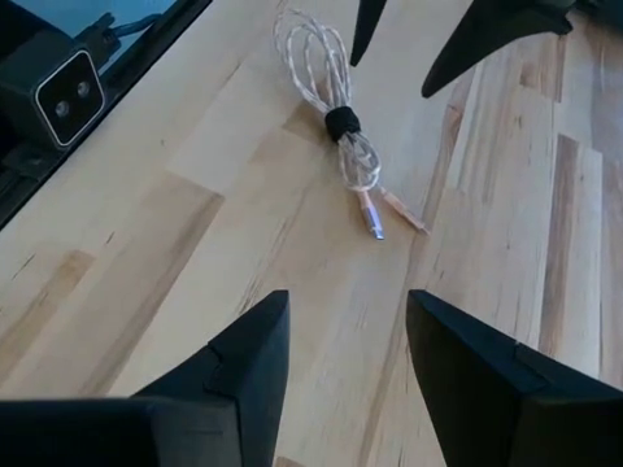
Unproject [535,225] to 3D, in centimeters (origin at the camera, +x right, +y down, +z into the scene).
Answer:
(16.8, -0.6, 31.3)

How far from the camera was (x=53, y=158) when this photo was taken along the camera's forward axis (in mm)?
245

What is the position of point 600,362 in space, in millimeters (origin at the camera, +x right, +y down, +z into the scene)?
(190, 85, 272)

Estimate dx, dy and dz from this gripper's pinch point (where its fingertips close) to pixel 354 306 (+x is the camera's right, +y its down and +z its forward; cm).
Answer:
(1.4, 2.5, 14.2)

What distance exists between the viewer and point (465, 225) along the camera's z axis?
298mm

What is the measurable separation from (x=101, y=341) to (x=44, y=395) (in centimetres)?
3.3

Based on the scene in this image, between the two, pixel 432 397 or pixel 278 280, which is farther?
pixel 278 280

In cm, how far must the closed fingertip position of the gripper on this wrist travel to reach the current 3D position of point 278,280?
14.2

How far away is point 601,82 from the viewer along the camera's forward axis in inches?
16.63

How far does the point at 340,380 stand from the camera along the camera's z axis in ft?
0.753

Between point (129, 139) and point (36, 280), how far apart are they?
102 millimetres

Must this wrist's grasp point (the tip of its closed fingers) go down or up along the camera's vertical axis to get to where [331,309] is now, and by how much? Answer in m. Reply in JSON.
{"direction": "down", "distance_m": 0.026}

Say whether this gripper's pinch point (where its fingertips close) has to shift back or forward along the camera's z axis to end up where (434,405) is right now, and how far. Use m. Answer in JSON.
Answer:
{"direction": "back", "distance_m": 0.022}

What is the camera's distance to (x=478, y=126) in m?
0.349

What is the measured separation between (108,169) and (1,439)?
9.71 inches

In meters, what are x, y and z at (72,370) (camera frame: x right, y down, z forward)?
(-0.116, 0.066, 0.203)

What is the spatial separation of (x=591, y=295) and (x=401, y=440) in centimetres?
18.1

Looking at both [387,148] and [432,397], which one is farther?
[387,148]

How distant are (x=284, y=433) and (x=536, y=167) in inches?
11.19

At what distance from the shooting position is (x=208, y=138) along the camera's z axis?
0.282m

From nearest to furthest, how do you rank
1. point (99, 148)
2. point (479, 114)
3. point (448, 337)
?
point (448, 337), point (99, 148), point (479, 114)

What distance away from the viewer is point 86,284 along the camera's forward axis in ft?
0.729

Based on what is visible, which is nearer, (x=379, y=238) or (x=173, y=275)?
(x=173, y=275)

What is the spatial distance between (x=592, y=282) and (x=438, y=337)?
0.282 meters

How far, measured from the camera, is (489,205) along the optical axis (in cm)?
31.2

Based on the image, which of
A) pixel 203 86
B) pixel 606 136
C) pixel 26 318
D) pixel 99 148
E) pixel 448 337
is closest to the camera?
pixel 448 337

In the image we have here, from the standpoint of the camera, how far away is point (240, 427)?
0.061m
